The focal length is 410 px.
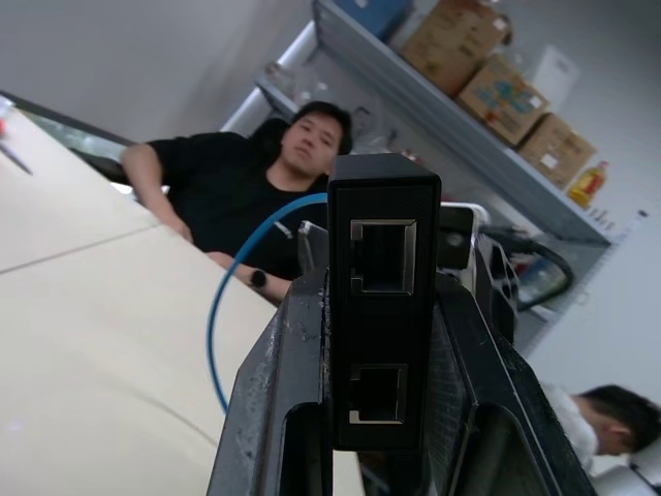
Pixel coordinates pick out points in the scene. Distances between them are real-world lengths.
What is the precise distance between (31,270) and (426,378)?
1.288ft

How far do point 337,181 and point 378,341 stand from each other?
1.28 inches

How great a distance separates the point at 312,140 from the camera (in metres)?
1.126

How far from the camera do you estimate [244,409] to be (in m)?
0.061

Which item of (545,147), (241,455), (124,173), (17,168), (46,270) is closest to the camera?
(241,455)

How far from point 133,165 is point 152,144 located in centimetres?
9.1

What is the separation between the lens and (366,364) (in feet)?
0.271

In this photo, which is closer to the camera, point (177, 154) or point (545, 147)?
point (177, 154)

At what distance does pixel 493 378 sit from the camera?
6.3 centimetres

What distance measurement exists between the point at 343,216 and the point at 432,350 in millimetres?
31

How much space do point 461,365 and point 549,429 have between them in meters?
0.015

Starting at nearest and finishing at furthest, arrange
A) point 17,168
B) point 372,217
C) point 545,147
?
point 372,217
point 17,168
point 545,147

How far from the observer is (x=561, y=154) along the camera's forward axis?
4.996 feet

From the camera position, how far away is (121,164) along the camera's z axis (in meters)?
0.956

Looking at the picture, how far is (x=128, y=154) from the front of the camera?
0.955m

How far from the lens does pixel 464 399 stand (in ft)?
0.199

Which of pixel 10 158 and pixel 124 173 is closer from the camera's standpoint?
pixel 10 158

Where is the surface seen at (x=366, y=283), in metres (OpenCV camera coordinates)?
(0.007, 0.006, 0.080)

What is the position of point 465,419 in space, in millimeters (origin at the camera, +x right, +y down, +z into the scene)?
(20, 25, 61)

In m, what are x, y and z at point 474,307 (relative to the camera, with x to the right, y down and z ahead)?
(0.027, 0.011, 0.077)

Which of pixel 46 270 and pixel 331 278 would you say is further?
pixel 46 270

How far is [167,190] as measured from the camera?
1033 mm

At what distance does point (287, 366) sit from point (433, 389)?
1.21 inches
